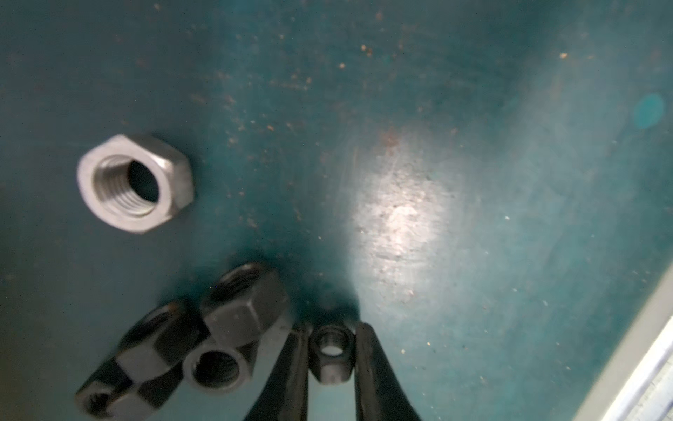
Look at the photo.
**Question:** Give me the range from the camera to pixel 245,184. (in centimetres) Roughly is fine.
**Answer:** Approximately 8 centimetres.

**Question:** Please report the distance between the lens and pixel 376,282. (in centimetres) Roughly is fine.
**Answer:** Approximately 9 centimetres.

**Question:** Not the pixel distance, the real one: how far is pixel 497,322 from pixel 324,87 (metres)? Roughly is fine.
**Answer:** Approximately 0.12 metres.

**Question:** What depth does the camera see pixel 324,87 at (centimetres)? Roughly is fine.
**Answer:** Approximately 7 centimetres.

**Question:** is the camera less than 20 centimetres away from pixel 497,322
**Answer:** Yes.

